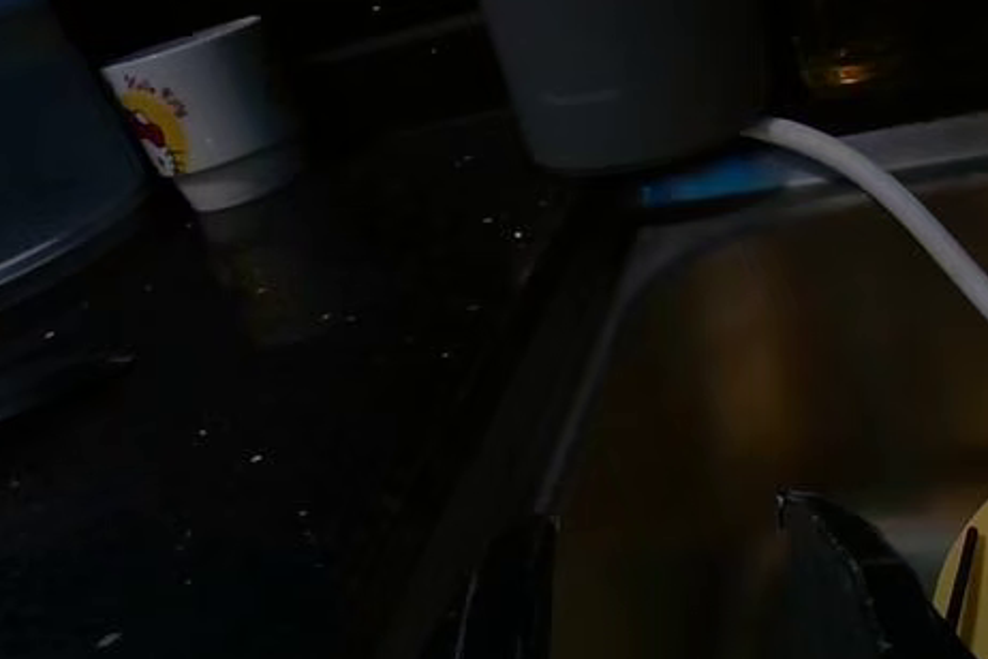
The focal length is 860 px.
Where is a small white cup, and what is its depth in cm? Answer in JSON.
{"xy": [202, 97], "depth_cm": 44.2}
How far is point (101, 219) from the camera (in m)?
0.462
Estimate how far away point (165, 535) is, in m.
0.208
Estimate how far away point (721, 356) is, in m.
0.371
